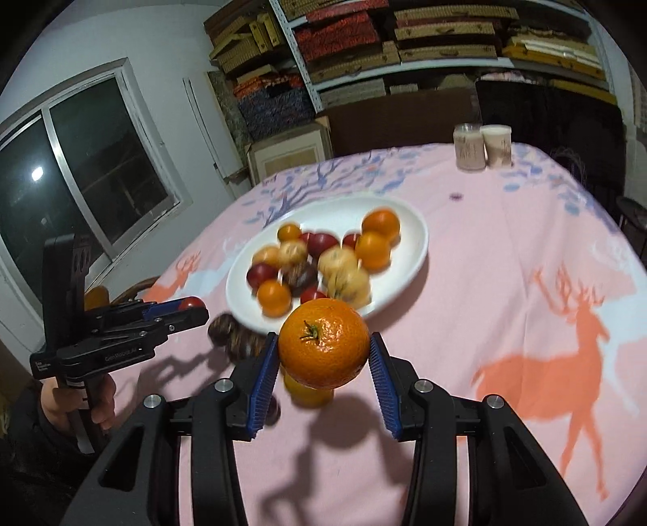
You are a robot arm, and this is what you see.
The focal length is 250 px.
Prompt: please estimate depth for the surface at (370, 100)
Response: 111.2 cm

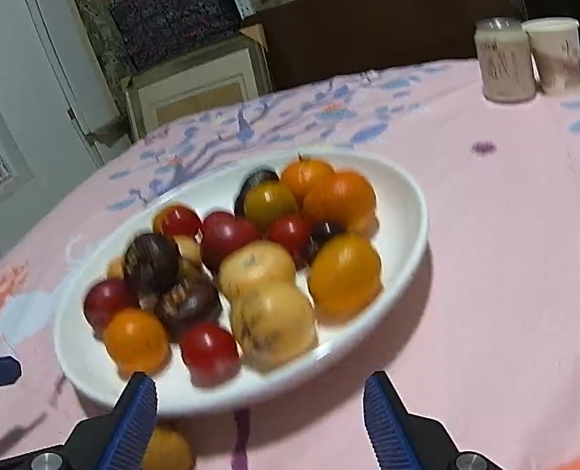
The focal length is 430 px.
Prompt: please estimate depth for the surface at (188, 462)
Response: 17.1 cm

